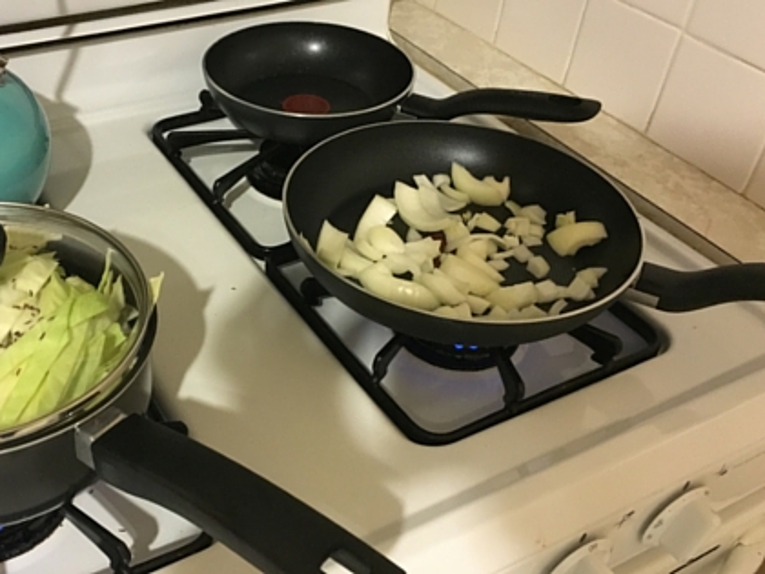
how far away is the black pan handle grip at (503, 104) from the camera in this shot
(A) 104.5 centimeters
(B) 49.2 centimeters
(A)
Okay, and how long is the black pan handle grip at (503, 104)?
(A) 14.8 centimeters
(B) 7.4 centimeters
(A)
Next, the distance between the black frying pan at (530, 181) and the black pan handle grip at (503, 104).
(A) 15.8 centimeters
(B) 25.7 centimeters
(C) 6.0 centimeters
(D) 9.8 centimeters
(C)
